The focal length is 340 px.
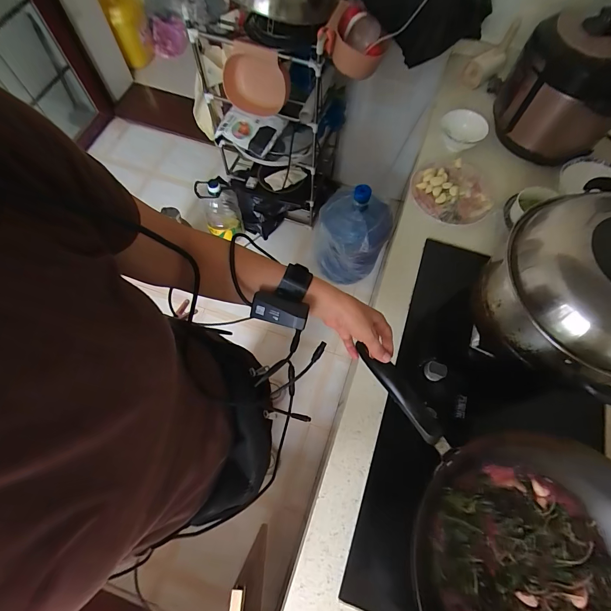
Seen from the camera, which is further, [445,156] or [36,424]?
[445,156]

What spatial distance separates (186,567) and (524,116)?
1.681m

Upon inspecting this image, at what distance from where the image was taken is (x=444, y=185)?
33.50 inches

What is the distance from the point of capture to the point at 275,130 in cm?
132.0

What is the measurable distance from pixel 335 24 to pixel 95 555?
1.308 meters

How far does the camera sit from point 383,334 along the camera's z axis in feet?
1.685

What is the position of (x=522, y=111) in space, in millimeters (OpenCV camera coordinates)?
(538, -481, 849)

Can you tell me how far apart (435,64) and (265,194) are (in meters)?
0.794

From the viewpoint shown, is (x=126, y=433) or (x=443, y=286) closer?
(x=126, y=433)

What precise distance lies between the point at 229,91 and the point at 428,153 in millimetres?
717

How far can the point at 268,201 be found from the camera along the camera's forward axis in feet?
5.151

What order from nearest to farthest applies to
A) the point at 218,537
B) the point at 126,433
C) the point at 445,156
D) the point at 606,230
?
the point at 126,433
the point at 606,230
the point at 445,156
the point at 218,537

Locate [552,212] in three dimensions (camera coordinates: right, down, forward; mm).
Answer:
(395, -149, 547)

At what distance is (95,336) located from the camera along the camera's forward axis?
218 mm

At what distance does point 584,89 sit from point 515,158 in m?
0.223

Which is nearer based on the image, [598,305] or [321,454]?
[598,305]

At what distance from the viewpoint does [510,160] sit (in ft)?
3.170

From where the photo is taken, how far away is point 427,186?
2.815 feet

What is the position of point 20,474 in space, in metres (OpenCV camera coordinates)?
(-0.147, 0.087, 0.176)

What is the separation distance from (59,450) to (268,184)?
1464 mm

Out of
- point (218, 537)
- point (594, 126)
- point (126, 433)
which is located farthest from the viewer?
point (218, 537)

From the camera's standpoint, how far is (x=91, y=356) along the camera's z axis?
0.214 metres

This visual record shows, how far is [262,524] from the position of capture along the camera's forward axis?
1176 mm
